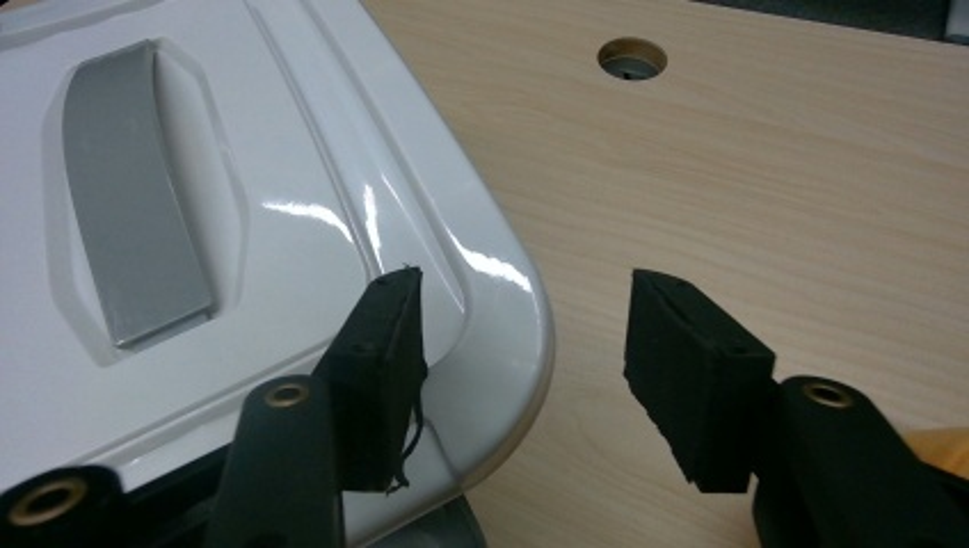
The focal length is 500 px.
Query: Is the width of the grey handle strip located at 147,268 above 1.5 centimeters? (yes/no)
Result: yes
